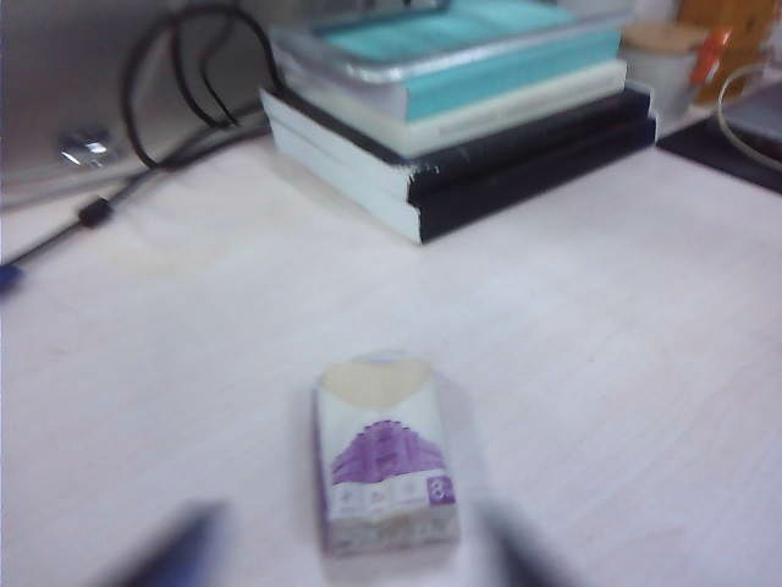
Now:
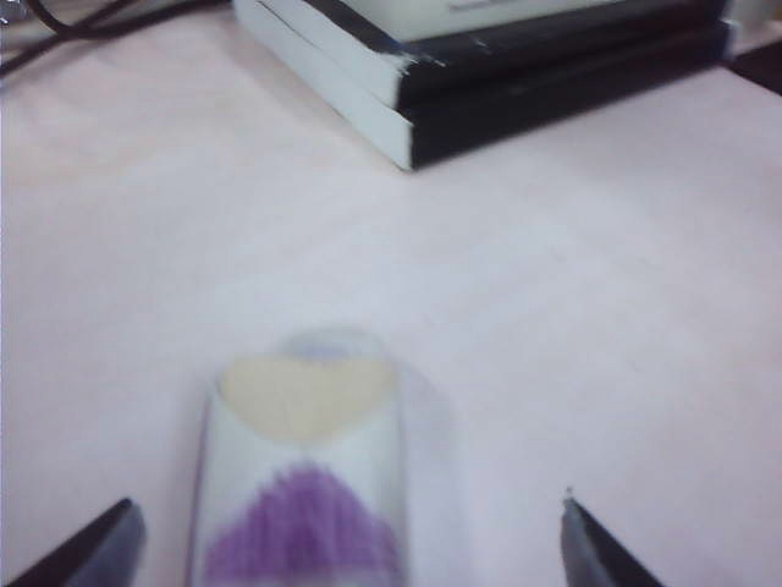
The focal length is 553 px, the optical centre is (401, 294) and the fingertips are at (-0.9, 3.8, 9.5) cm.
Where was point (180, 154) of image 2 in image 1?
[252, 246]
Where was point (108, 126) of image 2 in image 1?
[198, 231]
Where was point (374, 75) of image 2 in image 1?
[390, 180]
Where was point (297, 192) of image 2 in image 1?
[342, 266]
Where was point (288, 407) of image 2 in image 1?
[367, 388]
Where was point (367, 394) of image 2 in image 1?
[414, 377]
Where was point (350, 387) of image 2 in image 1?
[403, 374]
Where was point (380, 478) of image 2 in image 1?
[428, 421]
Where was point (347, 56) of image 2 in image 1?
[368, 169]
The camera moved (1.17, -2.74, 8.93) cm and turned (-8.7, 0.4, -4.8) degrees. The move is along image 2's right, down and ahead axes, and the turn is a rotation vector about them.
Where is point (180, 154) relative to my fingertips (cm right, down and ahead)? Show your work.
In image 1: (252, 246)
Lens distortion: small
With the camera's turn undone = (252, 246) rotated by (8.7, -0.4, 4.8) degrees = (252, 147)
Disparity in x = 252 - 180 = 72 px
Pixels from centre = 252 - 401 = -149 px
Depth = (focal length * move right - pixels from centre * move ahead) / disparity = (553 * 1.17 - (-149) * 8.93) / 72 = (647.01 - (-1330.57)) / 72 = 1977.58 / 72 = 27.5 cm
Right of the camera = (x - centre x) * depth / focal length = (180 - 401) * 27.5 / 553 = -11.0 cm
Down from the camera = (y - centre y) * depth / focal length = (154 - 294) * 27.5 / 553 = -7.0 cm
Offset = (right, down, depth) - fingertips = (-11.0, -7.0, 27.5) - (-0.9, 3.8, 9.5) = (-10.1, -10.8, 18.0) cm
If I closed now, would that point be between the fingertips? no
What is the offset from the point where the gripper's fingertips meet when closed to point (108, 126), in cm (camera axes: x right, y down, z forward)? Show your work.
In image 1: (198, 231)
Lens distortion: small
With the camera's turn undone = (198, 231) rotated by (8.7, -0.4, 4.8) degrees = (197, 126)
Disparity in x = 197 - 108 = 89 px
Pixels from centre = 197 - 401 = -204 px
Depth = (focal length * move right - pixels from centre * move ahead) / disparity = (553 * 1.17 - (-204) * 8.93) / 89 = (647.01 - (-1821.72)) / 89 = 2468.73 / 89 = 27.7 cm
Right of the camera = (x - centre x) * depth / focal length = (108 - 401) * 27.7 / 553 = -14.7 cm
Down from the camera = (y - centre y) * depth / focal length = (126 - 294) * 27.7 / 553 = -8.4 cm
Offset = (right, down, depth) - fingertips = (-14.7, -8.4, 27.7) - (-0.9, 3.8, 9.5) = (-13.8, -12.2, 18.2) cm
If I closed now, would that point be between the fingertips? no
